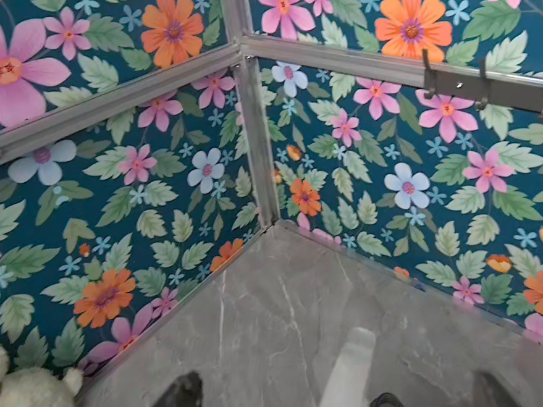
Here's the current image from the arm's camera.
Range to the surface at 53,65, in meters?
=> Estimated at 0.597 meters.
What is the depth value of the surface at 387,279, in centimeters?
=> That's 80.8 centimeters.
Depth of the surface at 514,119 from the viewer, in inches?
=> About 21.0 inches.
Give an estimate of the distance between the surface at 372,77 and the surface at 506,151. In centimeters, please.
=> I'd say 22.1 centimeters.
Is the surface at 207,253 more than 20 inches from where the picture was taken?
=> yep
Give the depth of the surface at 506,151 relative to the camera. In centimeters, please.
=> Looks like 56.2 centimeters.
